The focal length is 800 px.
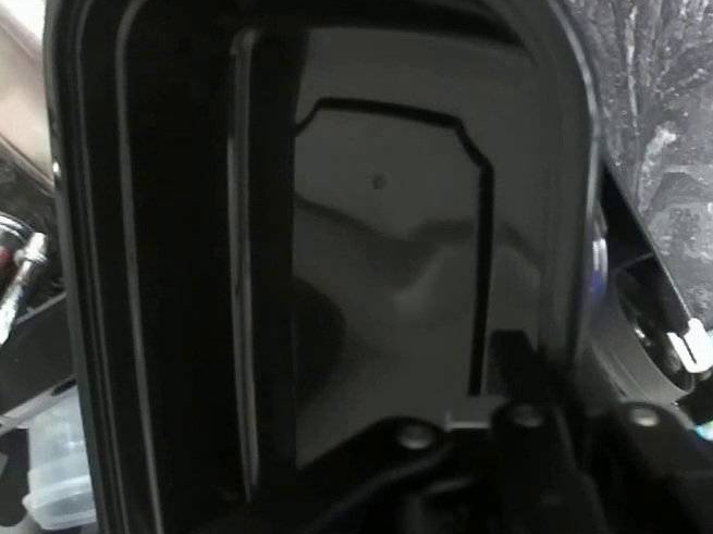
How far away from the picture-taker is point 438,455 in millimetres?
116

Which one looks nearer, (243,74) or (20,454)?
(243,74)

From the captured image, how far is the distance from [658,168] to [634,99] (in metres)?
0.065

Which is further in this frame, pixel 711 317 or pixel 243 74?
pixel 711 317

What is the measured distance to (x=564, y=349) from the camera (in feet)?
0.479

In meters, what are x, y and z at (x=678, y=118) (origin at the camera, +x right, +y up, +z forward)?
(0.224, 0.104, 0.546)

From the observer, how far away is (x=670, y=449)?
0.115 metres

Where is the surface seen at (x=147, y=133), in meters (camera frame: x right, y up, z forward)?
(-0.052, 0.034, 0.206)

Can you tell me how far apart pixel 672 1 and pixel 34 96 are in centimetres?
43.4

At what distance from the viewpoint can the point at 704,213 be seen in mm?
607

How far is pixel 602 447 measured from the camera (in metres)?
0.128

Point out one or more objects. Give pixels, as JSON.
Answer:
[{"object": "lunchbox", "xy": [379, 198]}]

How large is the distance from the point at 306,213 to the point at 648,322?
0.248m

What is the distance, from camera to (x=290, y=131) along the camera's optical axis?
0.751 feet

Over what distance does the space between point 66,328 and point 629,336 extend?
341mm

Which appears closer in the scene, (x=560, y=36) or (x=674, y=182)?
(x=560, y=36)

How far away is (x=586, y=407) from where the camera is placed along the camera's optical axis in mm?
137

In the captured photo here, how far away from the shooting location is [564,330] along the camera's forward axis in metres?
0.146
